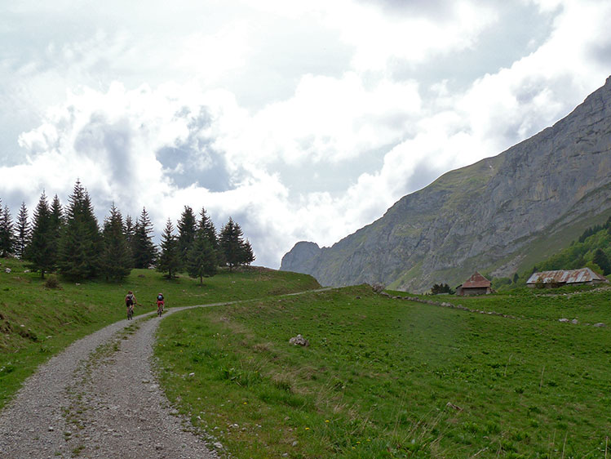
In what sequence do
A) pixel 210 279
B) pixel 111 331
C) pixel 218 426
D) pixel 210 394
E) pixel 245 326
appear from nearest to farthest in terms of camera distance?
pixel 218 426, pixel 210 394, pixel 111 331, pixel 245 326, pixel 210 279

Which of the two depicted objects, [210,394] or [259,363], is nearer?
[210,394]

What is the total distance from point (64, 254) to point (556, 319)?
74.2 metres

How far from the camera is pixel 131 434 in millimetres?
8878

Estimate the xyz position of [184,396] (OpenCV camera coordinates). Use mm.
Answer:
(-4341, 5969, 12090)

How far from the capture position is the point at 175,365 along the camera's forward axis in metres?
16.3

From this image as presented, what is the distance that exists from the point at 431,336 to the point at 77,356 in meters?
28.2

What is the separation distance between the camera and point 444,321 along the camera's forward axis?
42465 millimetres

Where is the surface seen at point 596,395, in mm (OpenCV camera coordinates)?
(15591, 8975, 19728)

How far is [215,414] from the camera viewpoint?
1069 centimetres

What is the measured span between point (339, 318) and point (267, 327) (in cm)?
1014

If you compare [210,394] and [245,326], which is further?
[245,326]

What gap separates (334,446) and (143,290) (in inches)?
2150

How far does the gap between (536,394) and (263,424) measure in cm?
1601

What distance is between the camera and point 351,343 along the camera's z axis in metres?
27.6

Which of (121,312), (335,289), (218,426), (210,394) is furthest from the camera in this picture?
(335,289)

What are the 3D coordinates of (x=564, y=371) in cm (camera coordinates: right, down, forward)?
(1698, 937, 2400)

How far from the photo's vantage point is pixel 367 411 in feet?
46.8

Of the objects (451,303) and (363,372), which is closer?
(363,372)

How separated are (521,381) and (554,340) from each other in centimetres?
1771

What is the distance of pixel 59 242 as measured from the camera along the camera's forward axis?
56088 mm

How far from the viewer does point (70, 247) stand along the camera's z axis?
5656 cm

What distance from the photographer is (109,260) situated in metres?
60.1
